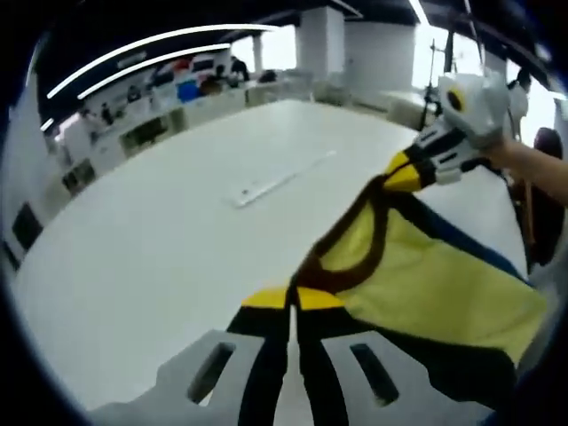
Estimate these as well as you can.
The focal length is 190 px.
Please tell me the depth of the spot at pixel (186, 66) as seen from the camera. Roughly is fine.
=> 3927 mm
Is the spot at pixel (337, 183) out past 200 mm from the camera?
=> yes
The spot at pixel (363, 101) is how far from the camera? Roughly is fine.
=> 4025 mm
